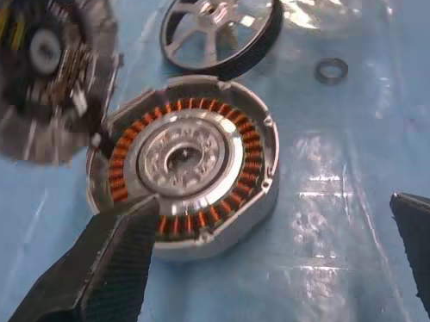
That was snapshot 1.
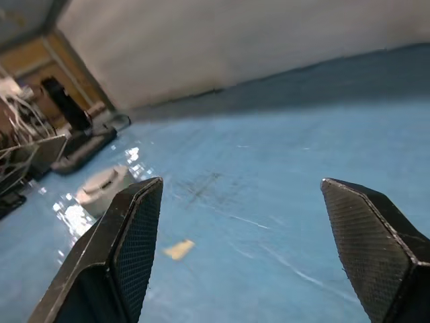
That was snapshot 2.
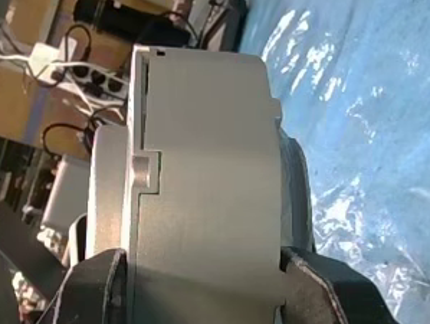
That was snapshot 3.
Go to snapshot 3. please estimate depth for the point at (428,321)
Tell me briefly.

226mm from the camera.

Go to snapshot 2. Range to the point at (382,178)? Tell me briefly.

Maybe 231mm.

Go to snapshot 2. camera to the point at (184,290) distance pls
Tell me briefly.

Close to 222mm.

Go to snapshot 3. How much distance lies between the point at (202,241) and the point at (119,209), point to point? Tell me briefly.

Approximately 20mm.

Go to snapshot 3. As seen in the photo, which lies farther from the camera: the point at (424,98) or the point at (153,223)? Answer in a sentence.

It would be the point at (424,98).

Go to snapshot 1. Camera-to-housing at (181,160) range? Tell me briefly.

Close to 165mm.

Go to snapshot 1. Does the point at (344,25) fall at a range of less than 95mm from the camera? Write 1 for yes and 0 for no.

0

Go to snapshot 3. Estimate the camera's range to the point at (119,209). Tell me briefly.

Somewhere near 106mm.

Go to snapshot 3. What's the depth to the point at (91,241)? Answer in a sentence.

I'd say 106mm.

